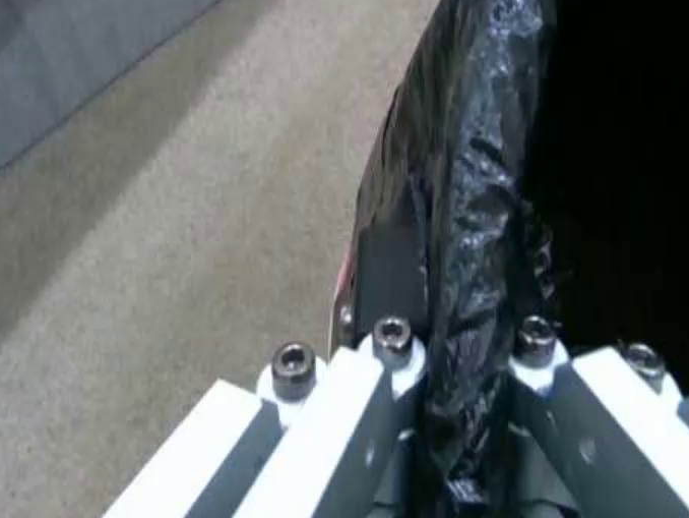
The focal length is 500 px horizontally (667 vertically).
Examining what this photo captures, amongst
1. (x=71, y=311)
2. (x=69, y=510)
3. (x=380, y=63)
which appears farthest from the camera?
(x=380, y=63)

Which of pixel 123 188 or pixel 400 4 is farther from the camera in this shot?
pixel 400 4

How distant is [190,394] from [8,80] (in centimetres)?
28.5

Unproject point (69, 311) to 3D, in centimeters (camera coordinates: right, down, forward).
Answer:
(-25.3, 3.6, 48.2)

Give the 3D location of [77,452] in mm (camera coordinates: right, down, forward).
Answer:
(-220, 119, 436)

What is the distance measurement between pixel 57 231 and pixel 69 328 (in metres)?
0.09

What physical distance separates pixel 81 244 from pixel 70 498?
181 mm

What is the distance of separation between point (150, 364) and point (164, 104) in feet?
0.78

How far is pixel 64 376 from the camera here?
1.509 feet

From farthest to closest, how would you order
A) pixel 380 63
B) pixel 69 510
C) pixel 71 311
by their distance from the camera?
1. pixel 380 63
2. pixel 71 311
3. pixel 69 510

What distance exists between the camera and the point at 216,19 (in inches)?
24.97

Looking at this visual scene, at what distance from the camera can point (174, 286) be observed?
1.621 feet

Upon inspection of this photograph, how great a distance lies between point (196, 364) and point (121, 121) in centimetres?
24.2

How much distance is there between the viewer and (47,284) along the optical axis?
1.614 feet

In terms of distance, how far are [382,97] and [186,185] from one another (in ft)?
0.78

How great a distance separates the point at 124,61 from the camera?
0.58 metres

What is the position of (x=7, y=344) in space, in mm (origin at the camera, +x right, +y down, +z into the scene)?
(-299, 56, 469)

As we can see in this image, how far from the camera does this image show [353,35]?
0.64m

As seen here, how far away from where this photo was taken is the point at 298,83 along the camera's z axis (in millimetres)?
599

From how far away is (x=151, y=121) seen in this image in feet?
1.87

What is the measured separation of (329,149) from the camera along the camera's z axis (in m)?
0.56

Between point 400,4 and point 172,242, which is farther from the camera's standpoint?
point 400,4
